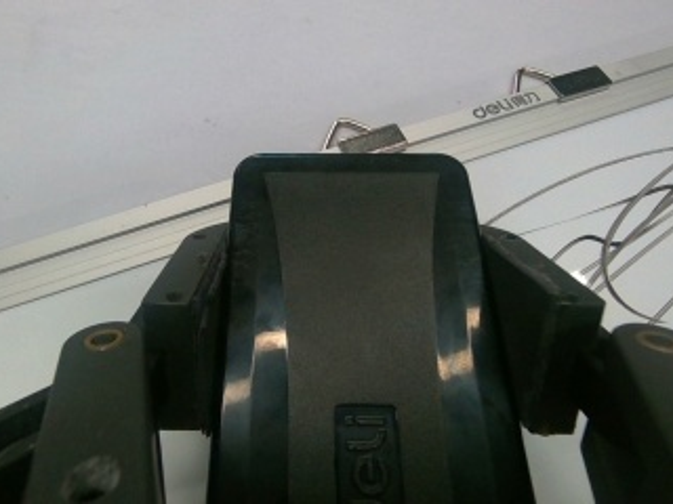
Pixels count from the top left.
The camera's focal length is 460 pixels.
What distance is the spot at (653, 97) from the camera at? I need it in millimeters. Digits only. 151
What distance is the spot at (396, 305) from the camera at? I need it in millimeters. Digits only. 79
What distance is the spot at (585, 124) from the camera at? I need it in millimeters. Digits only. 145
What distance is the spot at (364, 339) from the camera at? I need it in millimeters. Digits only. 75
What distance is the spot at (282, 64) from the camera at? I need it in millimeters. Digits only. 165
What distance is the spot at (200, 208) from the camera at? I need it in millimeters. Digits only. 120
